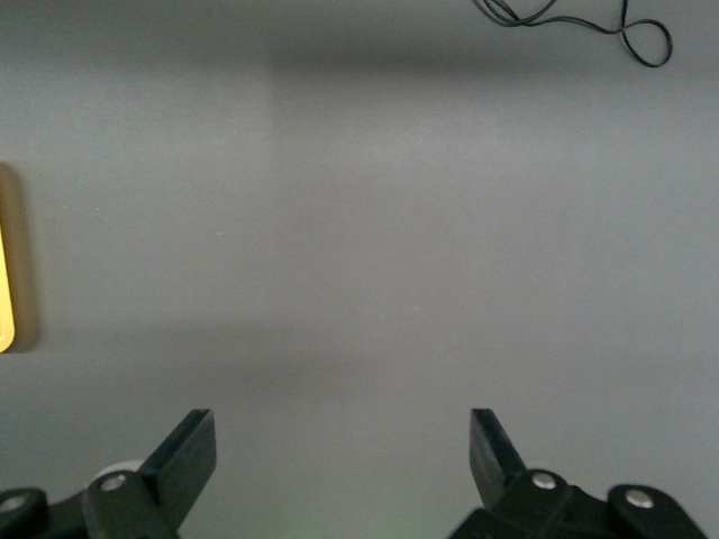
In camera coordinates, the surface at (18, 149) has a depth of 0.570 m.
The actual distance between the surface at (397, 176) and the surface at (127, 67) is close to 0.375 m.
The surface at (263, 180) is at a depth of 0.580 m.
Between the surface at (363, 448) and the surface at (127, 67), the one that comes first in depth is the surface at (127, 67).
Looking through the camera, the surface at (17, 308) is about 0.605 m away.
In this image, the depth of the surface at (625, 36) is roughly 0.556 m.
